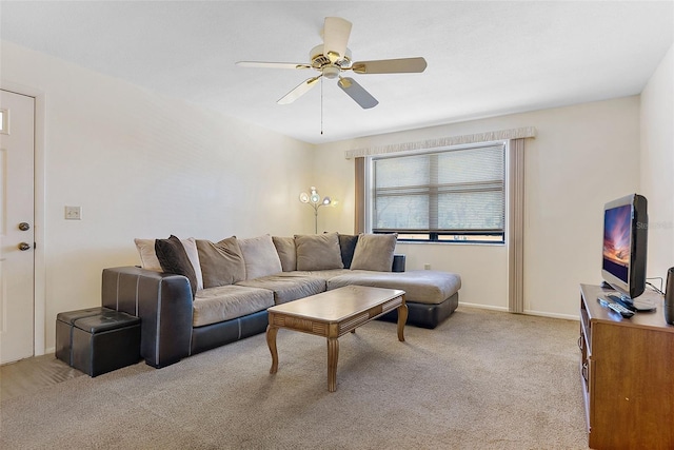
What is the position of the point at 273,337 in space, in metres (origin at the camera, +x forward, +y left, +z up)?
(2.41, 0.45, -0.80)

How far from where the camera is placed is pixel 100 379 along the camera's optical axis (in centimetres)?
228

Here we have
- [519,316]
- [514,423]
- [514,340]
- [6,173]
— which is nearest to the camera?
[514,423]

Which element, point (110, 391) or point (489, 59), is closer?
point (110, 391)

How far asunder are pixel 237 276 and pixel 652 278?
12.0 ft

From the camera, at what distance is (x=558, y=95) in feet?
11.6

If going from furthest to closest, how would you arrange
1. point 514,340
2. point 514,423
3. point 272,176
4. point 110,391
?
1. point 272,176
2. point 514,340
3. point 110,391
4. point 514,423

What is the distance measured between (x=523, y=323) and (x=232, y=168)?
3909 millimetres

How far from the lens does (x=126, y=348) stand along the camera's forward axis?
2.48 meters

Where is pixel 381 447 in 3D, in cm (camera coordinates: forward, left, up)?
(159, -21, -104)

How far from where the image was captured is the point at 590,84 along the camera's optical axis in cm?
325

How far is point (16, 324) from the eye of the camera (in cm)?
263

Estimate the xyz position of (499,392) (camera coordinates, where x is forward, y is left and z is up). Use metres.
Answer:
(2.12, -1.02, -1.05)

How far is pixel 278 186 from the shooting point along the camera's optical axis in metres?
5.14

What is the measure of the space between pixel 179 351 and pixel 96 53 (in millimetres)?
2453

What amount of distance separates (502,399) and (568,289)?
8.02 feet

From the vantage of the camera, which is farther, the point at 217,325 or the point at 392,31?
the point at 217,325

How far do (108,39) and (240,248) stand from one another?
7.40 ft

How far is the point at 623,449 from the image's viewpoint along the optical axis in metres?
1.54

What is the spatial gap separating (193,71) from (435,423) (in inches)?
128

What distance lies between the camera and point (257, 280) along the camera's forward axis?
376cm

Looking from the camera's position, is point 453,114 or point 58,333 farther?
point 453,114

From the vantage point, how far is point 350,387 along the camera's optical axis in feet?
7.17
